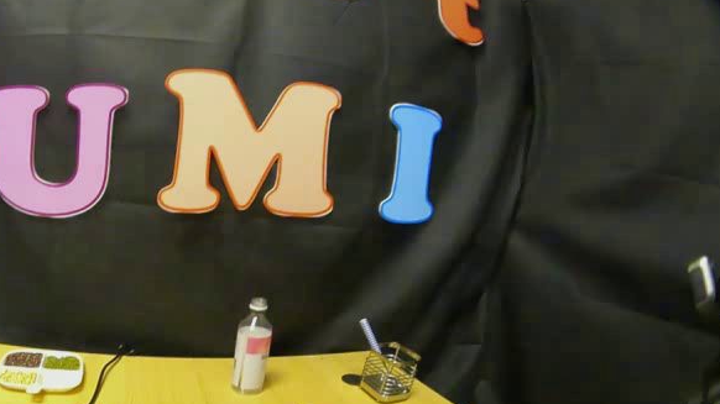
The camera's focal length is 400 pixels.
Question: Tell which is farther away: the straw seen at <370, 335> or the bottle seen at <251, 347>. Tell me briefly.
Answer: The straw is the farther one.

Question: How much distance separates the camera from the small snack tray seen at <40, 370> in inches? Tell me briefly.
Answer: Roughly 17.1 in.

Question: Checking: how far is the surface at <433, 313> from my camera right now in inches? Tell me briefly.
Answer: 38.7 in from the camera.

